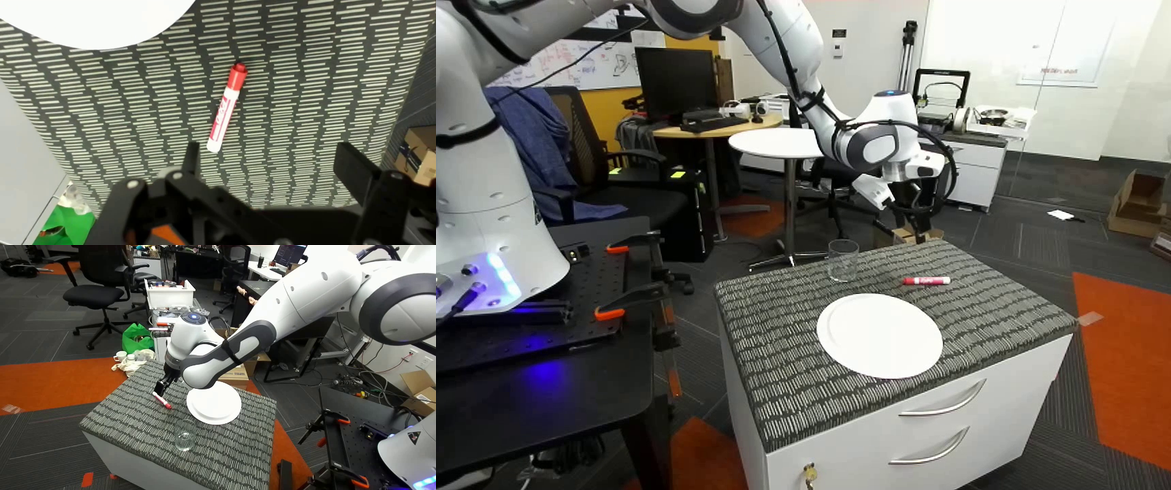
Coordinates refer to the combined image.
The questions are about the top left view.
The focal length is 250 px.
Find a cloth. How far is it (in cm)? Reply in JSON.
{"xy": [289, 119], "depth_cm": 31.6}
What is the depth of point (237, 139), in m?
0.334
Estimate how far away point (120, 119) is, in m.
0.310
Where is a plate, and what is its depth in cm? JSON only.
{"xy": [85, 23], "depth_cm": 23.9}
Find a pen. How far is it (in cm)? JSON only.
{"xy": [227, 105], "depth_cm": 28.2}
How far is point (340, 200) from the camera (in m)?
0.417
